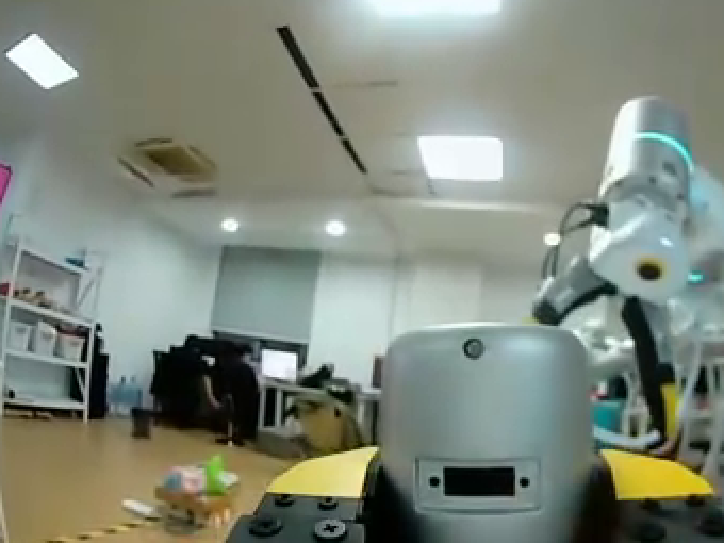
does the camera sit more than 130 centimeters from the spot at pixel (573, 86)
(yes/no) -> Yes.
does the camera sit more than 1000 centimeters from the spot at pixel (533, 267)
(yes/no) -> No.
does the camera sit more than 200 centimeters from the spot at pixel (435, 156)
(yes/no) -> Yes.
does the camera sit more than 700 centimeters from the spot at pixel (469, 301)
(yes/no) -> No.
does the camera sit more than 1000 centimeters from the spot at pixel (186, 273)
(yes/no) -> No.
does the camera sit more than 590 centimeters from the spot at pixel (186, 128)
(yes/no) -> No.
